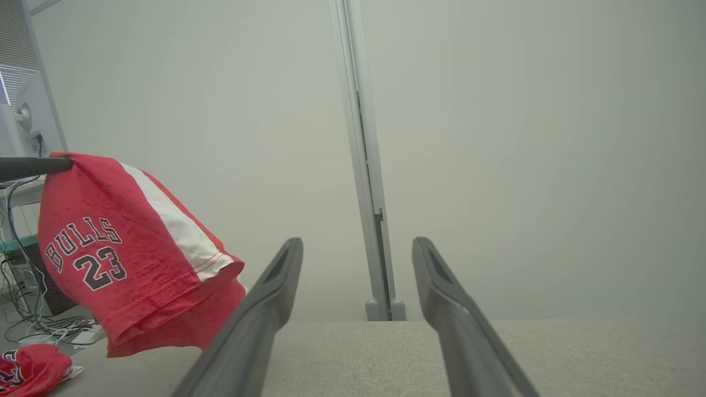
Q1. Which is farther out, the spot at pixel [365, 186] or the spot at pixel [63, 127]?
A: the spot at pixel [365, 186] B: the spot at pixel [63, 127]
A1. B: the spot at pixel [63, 127]

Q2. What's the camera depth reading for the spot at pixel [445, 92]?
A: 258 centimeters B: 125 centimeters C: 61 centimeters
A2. C: 61 centimeters

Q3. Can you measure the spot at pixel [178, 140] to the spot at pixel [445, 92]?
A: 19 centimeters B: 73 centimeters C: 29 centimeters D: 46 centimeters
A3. B: 73 centimeters

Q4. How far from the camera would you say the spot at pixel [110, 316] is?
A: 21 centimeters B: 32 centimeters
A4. A: 21 centimeters

